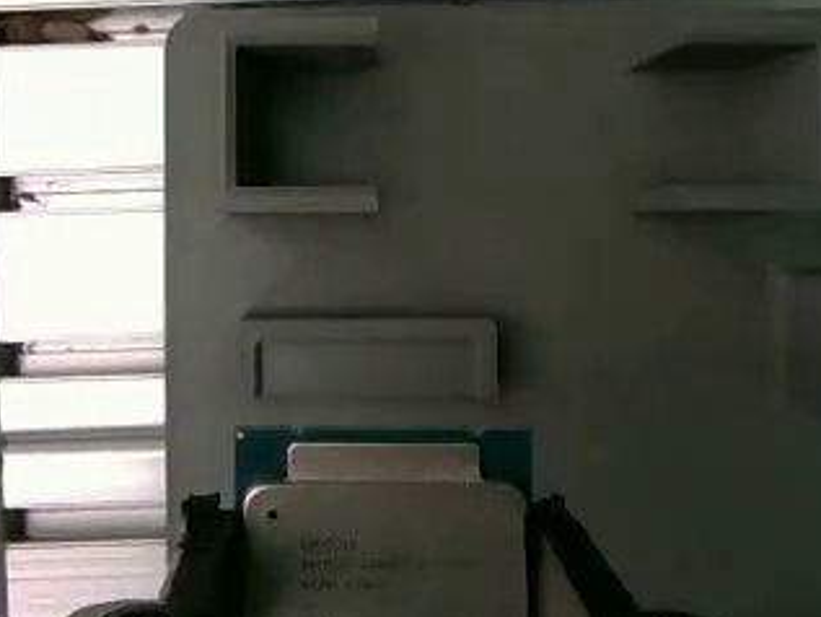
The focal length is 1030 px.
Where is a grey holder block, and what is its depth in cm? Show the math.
Pixel: (366, 359)
Endpoints: (244, 360), (495, 360)
Size in pixels = 495 - 244 = 251 px
Actual size ≈ 5.6 cm
Distance from the camera = focal length · actual size / size in pixels = 1030 · 5.6 / 251 = 23.0 cm
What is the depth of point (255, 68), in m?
0.23
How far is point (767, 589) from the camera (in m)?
0.24
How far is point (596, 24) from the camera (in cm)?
24.1
